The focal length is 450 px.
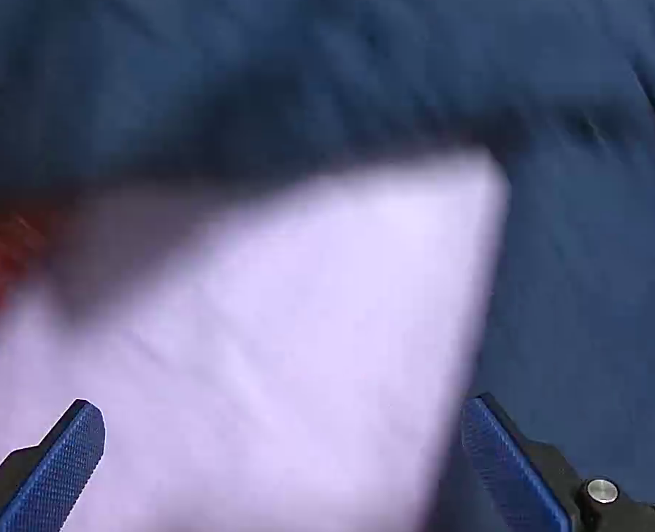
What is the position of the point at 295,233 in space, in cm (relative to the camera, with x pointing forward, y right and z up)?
(25.1, -1.8, 1.8)

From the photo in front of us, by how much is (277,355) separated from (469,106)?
0.583ft

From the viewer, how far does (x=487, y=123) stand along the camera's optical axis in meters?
0.249

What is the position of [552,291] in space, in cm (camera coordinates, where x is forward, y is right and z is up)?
(21.3, 11.7, -1.3)

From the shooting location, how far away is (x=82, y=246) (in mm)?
266

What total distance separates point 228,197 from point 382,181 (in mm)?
91

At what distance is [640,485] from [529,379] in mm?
91

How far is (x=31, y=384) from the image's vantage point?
0.241 metres

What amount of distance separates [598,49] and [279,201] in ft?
0.779

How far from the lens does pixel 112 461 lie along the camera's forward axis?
21.5 centimetres

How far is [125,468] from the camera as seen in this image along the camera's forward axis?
213 millimetres

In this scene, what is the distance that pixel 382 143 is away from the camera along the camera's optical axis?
0.821ft

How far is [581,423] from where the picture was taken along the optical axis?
18.7 cm

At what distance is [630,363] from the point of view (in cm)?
19.5

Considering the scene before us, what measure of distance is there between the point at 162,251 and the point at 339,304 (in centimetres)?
11.0

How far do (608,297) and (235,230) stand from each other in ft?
0.701

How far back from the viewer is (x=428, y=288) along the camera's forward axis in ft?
0.761

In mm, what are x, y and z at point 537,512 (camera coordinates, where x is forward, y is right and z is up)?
(68, 40, -46)
